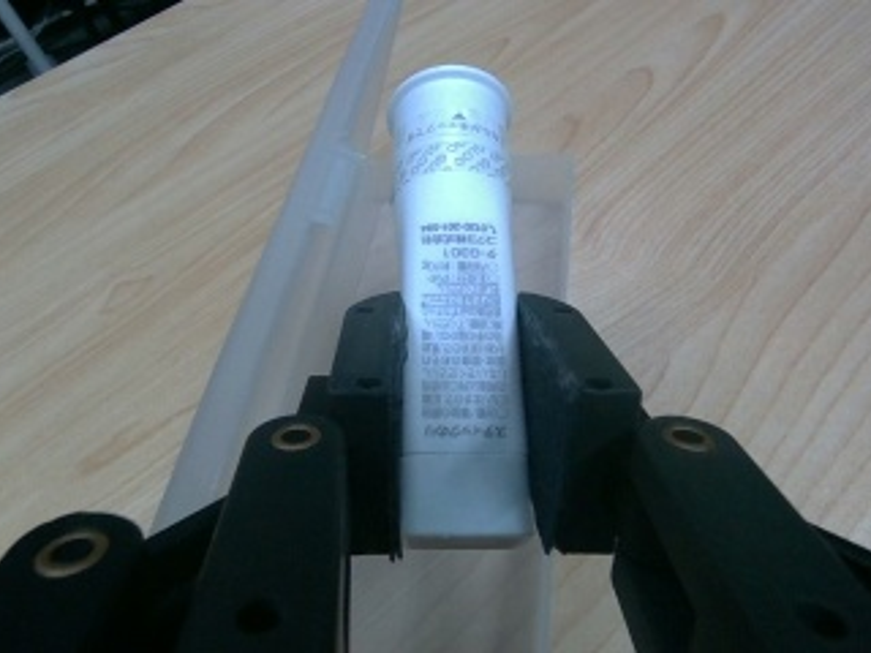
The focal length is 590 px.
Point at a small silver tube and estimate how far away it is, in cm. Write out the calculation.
Position in the image: (453, 292)
Edges: (408, 307), (516, 305)
Size in the image = √((516 - 408)² + (307 - 305)²) = 108 px
Real size ≈ 1.8 cm
Depth = focal length × real size / size in the image = 590 × 1.8 / 108 = 9.8 cm
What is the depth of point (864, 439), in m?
0.15
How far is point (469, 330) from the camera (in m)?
0.10
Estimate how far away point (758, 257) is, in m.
0.18
